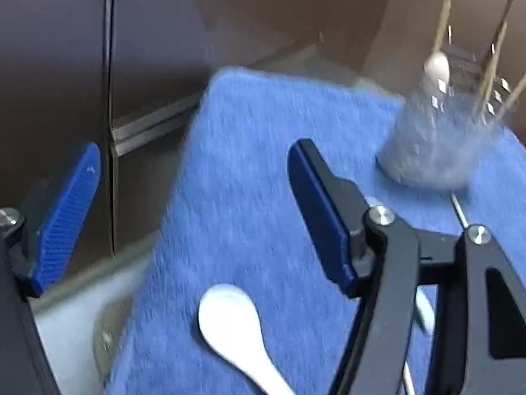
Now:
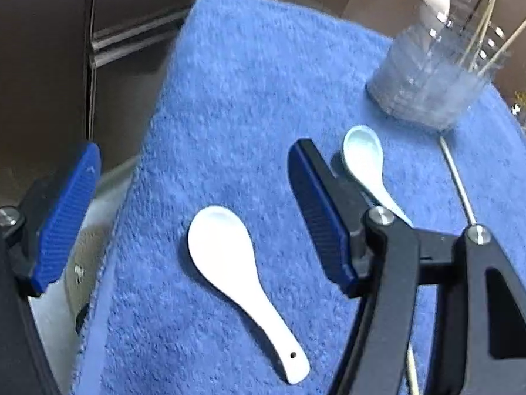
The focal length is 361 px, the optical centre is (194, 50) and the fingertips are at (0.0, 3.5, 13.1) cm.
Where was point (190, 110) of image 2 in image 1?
[203, 197]
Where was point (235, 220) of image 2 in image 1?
[244, 298]
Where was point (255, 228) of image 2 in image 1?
[263, 302]
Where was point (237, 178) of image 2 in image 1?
[247, 258]
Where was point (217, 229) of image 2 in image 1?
[226, 305]
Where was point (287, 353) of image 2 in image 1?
out of view
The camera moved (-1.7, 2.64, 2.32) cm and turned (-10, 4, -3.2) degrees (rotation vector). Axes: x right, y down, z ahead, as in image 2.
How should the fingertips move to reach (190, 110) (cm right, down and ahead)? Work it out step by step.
In image 1: (203, 197)
Lens distortion: small
Without the rotation = (203, 197) rotated by (10, -4, 3.2) degrees = (172, 127)
Disparity in x = 172 - 190 = -18 px
Pixels from centre = 172 - 194 = -22 px
Depth = (focal length * move right - pixels from centre * move ahead) / disparity = (361 * (-1.7) - (-22) * 2.32) / (-18) = (-613.7 - (-51.04)) / (-18) = -562.66 / (-18) = 31.3 cm
Right of the camera = (x - centre x) * depth / focal length = (190 - 194) * 31.3 / 361 = -0.3 cm
Down from the camera = (y - centre y) * depth / focal length = (110 - 50) * 31.3 / 361 = 5.2 cm
From the fingertips = (right, down, depth) - fingertips = (-0.3, 5.2, 31.3) - (0.0, 3.5, 13.1) = (-0.3, 1.7, 18.2) cm
Between the fingers? no
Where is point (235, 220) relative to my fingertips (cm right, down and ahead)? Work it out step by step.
In image 1: (244, 298)
Lens distortion: too large to triangulate
Depth ≈ 21.9 cm
Right of the camera ≈ 2.7 cm
Down from the camera ≈ 11.3 cm
From the fingertips = (right, down, depth) - fingertips = (2.7, 11.3, 21.9) - (0.0, 3.5, 13.1) = (2.7, 7.8, 8.8) cm
Between the fingers? no
